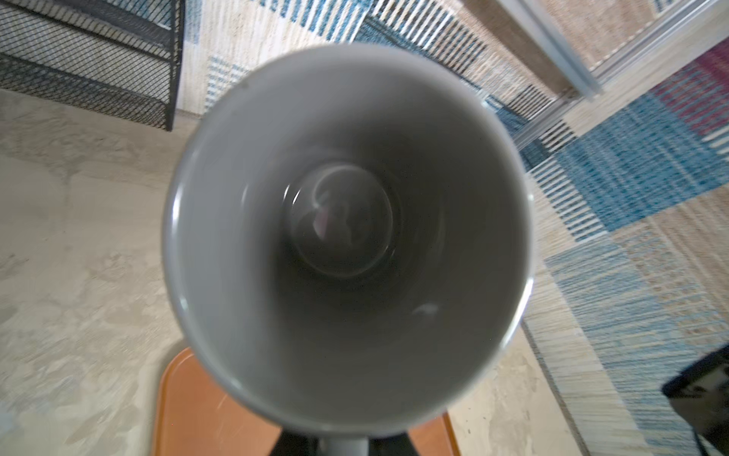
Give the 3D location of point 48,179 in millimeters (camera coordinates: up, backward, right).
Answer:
(43, -292, -345)

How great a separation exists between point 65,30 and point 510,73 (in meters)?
0.739

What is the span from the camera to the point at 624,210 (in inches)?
21.50

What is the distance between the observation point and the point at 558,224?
643 mm

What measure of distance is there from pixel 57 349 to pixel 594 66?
0.989 meters

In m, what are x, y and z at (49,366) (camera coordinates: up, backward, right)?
(-0.123, -0.228, -0.269)

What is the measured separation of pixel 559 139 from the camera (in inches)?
25.65

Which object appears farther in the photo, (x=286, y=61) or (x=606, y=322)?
(x=606, y=322)

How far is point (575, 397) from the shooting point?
0.592m

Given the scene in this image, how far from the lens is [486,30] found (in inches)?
18.19

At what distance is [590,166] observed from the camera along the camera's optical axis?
0.598m

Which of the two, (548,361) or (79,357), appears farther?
(548,361)

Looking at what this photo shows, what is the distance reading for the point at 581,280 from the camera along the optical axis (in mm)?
596

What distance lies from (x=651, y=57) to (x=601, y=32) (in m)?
0.128

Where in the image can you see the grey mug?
(346, 236)

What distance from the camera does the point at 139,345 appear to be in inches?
10.44

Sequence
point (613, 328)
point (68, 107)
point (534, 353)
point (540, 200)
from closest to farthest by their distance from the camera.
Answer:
point (68, 107) → point (613, 328) → point (534, 353) → point (540, 200)

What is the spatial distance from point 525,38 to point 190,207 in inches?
25.91
